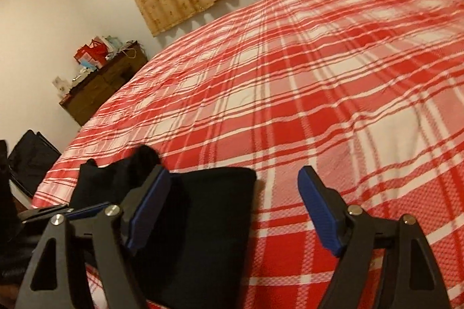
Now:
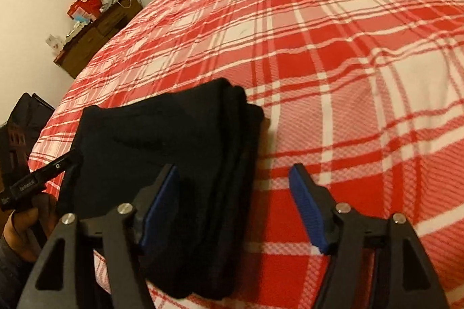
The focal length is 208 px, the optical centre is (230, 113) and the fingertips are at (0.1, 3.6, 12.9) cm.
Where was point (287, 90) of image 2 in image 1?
[281, 155]
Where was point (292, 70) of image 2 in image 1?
[285, 137]
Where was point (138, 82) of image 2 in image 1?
[148, 140]
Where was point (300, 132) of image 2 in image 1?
[290, 191]
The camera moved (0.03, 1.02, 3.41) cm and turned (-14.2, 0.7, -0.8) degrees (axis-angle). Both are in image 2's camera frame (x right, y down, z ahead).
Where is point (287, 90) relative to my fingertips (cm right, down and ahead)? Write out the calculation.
In image 1: (281, 155)
Lens distortion: too large to triangulate
Depth by eye ~ 15.6 cm
Right of the camera = (x - centre x) * depth / focal length = (287 - 230) * 15.6 / 208 = 4.3 cm
Down from the camera = (y - centre y) * depth / focal length = (90 - 113) * 15.6 / 208 = -1.7 cm
Offset = (right, down, depth) - fingertips = (4.3, -1.7, 15.6) - (0.1, 3.6, 12.9) = (4.2, -5.3, 2.7) cm
Would closing now pinch that exact spot? no
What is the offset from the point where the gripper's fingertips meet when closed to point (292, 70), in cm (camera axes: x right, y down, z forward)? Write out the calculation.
In image 1: (285, 137)
Lens distortion: too large to triangulate
Depth by eye ~ 16.4 cm
Right of the camera ~ 5.1 cm
Down from the camera ~ -3.6 cm
Offset = (right, down, depth) - fingertips = (5.1, -3.6, 16.4) - (0.1, 3.6, 12.9) = (5.0, -7.2, 3.5) cm
Would closing now pinch that exact spot? no
